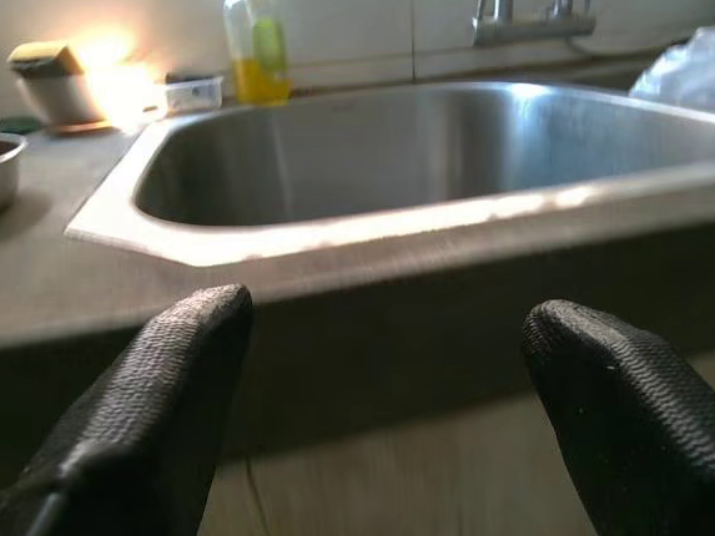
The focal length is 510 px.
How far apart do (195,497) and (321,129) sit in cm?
60.8

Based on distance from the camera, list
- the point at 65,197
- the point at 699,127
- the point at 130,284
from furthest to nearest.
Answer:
the point at 699,127 → the point at 65,197 → the point at 130,284

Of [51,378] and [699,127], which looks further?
[699,127]

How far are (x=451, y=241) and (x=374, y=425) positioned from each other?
8.2 cm

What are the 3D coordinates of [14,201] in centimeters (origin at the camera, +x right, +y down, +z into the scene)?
(-21.2, -4.1, 31.0)

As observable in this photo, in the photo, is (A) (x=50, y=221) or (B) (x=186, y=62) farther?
(B) (x=186, y=62)

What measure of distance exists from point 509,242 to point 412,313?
0.045 m

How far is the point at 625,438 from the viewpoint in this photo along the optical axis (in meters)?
0.068

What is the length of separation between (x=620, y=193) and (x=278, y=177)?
0.475 m

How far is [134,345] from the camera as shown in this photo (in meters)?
0.071

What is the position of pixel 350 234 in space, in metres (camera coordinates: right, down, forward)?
(-0.003, -0.014, 0.210)

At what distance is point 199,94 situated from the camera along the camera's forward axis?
1.925 ft

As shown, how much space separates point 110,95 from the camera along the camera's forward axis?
542 mm

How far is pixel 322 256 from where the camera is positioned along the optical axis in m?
0.192

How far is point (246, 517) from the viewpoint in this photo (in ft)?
0.797

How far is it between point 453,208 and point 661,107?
12.74 inches

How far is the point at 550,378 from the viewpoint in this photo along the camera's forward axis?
3.59 inches

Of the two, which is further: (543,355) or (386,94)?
(386,94)

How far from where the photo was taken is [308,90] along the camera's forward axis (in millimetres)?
677

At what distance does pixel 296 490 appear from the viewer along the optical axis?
0.241 m

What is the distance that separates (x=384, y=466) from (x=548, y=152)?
0.455m

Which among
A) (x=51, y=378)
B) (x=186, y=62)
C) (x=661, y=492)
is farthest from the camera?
(x=186, y=62)

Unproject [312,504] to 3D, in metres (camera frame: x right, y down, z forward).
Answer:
(-0.022, 0.116, 0.248)
